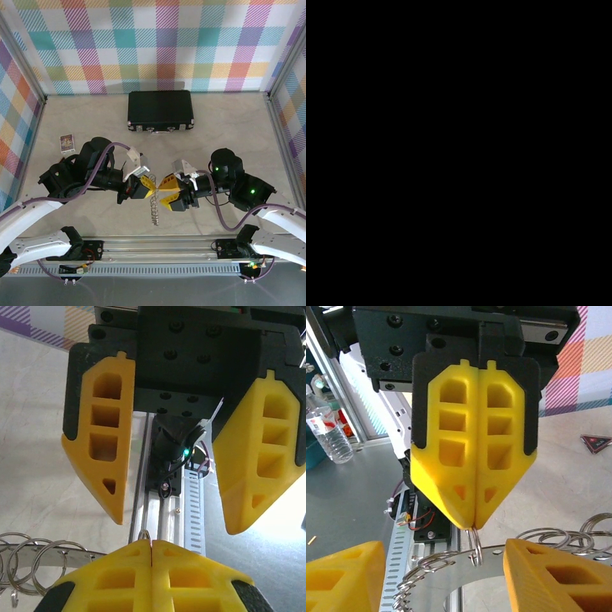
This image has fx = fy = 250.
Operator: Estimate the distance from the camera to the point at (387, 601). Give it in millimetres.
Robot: 380
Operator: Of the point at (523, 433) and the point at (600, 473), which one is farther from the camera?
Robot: point at (600, 473)
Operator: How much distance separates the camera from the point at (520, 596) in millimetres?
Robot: 76
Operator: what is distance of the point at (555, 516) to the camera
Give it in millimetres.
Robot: 452
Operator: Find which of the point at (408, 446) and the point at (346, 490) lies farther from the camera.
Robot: point at (346, 490)
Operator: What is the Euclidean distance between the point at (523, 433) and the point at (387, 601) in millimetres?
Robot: 388
